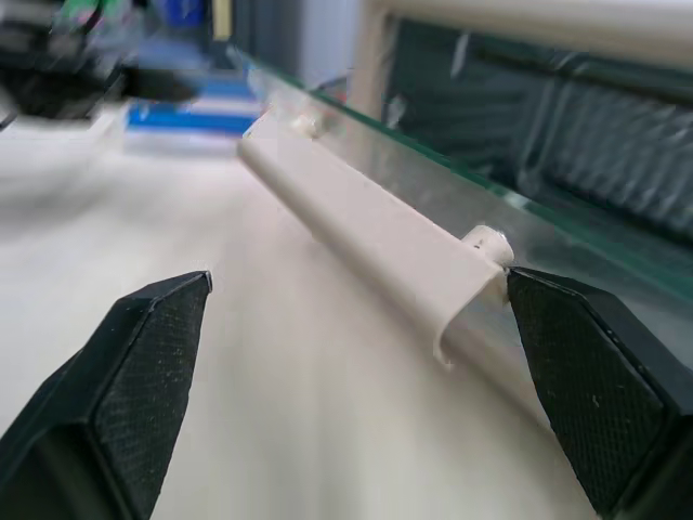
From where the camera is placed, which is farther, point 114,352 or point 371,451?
point 371,451

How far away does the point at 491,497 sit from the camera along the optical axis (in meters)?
0.18

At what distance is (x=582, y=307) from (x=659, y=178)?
326 mm

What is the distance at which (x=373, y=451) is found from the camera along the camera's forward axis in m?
0.20

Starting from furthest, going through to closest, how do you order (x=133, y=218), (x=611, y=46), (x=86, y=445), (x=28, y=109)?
1. (x=133, y=218)
2. (x=28, y=109)
3. (x=611, y=46)
4. (x=86, y=445)

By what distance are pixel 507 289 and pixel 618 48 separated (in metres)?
0.11

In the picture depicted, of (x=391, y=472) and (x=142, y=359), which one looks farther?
(x=391, y=472)

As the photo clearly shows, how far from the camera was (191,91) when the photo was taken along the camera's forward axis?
0.28 metres

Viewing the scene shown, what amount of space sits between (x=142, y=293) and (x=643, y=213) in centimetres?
37.9

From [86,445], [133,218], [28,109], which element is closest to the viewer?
[86,445]

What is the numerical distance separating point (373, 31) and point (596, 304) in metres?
0.22

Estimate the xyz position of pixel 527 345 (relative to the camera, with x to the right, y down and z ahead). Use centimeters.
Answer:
(4.0, 1.9, 9.0)

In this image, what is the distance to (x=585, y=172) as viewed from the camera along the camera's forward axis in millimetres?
361

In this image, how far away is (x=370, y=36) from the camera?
242 mm

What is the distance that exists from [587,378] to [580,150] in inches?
13.71

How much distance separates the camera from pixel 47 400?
0.06 meters

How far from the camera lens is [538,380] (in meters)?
0.09

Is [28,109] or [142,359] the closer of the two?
[142,359]

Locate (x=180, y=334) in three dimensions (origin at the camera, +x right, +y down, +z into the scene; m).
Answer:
(-0.031, 0.015, 0.083)

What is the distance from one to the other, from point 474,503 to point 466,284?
127 millimetres

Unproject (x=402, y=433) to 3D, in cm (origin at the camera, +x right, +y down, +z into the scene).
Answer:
(3.0, 8.7, 21.0)

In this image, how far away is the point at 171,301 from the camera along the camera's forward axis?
0.08 metres

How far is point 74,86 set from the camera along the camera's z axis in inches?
9.63
